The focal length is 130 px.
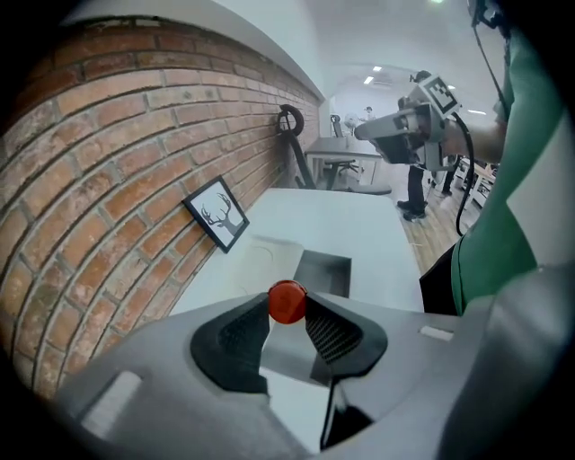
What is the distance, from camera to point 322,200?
1.841 ft

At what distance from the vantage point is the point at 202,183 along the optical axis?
34.6 cm

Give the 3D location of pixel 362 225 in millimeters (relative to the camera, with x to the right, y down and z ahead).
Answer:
(253, -8, 426)

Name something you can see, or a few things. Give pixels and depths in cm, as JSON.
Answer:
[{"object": "box", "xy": [323, 271], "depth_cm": 31.3}]

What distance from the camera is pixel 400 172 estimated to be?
1.796 metres

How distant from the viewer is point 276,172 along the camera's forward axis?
77.8cm

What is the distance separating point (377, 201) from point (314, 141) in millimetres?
1644

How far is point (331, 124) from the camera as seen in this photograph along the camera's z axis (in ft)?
6.870

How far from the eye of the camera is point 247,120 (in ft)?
1.532

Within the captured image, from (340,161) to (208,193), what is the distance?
1120 mm

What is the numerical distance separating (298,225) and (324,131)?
2536 mm

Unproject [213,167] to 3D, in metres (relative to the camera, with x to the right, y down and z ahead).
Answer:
(-0.233, -0.187, 0.372)

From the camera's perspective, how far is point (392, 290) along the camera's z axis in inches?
10.09

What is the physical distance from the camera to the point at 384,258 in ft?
1.054

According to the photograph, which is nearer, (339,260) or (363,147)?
(339,260)

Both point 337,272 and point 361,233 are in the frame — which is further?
point 361,233

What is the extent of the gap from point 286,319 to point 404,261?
378mm

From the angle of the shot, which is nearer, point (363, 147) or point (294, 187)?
point (294, 187)
